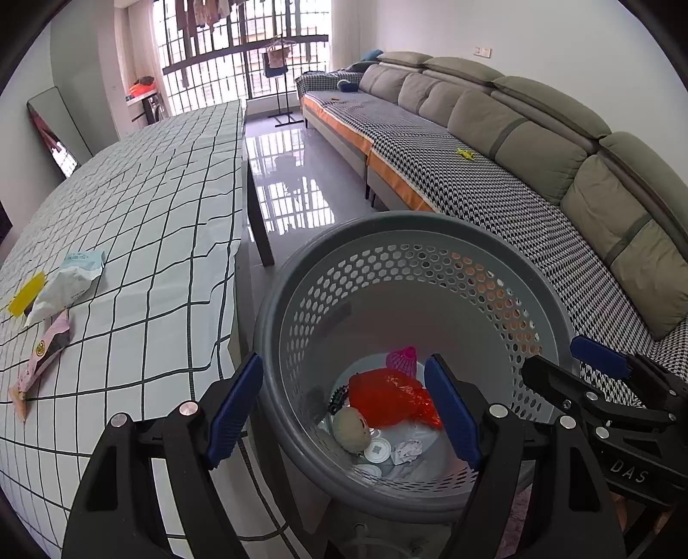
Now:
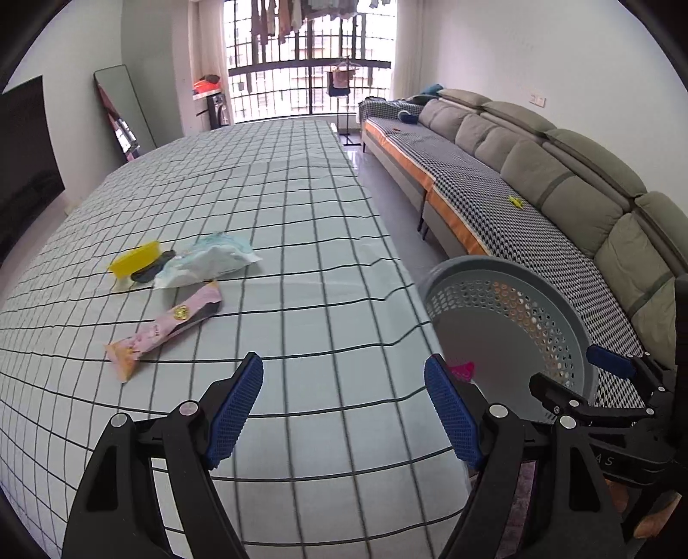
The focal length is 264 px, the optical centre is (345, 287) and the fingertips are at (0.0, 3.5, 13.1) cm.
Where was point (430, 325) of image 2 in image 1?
[231, 339]
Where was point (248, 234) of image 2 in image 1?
[109, 245]
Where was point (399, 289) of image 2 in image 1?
[219, 284]
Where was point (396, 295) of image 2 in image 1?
[215, 293]
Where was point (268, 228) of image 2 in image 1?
[127, 234]
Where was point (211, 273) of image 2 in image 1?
[66, 300]
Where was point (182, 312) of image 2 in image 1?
[40, 348]
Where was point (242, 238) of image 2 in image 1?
[99, 252]
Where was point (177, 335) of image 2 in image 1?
[44, 371]
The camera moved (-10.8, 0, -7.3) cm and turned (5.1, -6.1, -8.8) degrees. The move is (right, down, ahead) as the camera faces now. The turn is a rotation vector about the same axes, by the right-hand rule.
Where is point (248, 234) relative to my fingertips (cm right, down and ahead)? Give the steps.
In image 1: (109, 245)
Lens distortion: too large to triangulate
Depth by eye ≈ 30.4 cm
Right of the camera ≈ -11.9 cm
Down from the camera ≈ -6.5 cm
From the fingertips = (right, down, depth) - fingertips = (-11.9, -6.5, 30.4) - (0.0, 3.5, 13.1) = (-11.9, -10.0, 17.3) cm
Between the fingers? no
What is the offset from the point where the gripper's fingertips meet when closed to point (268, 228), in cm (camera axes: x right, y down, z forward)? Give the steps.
In image 1: (127, 234)
Lens distortion: too large to triangulate
Depth by eye ≈ 31.1 cm
Right of the camera ≈ -9.5 cm
Down from the camera ≈ -7.2 cm
From the fingertips = (right, down, depth) - fingertips = (-9.5, -7.2, 31.1) - (0.0, 3.5, 13.1) = (-9.5, -10.7, 18.0) cm
Between the fingers? no
